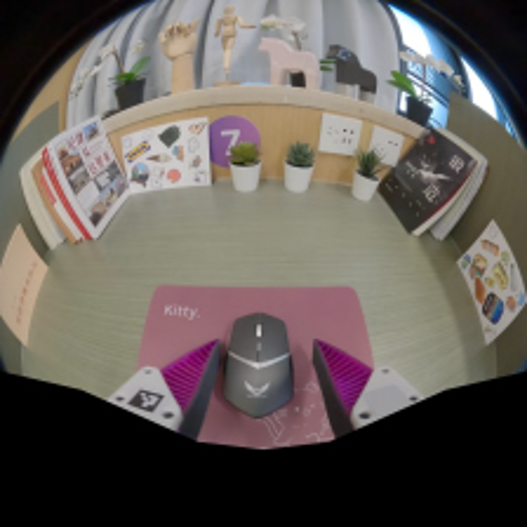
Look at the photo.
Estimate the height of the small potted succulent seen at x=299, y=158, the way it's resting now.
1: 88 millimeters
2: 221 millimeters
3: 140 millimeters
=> 1
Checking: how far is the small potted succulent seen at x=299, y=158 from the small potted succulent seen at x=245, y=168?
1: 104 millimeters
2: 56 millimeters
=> 1
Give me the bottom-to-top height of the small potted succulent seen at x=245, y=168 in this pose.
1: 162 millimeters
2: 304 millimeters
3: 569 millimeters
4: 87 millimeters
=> 4
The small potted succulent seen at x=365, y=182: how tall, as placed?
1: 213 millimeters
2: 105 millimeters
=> 2
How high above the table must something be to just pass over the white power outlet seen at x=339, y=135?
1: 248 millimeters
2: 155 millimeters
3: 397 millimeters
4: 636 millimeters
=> 2
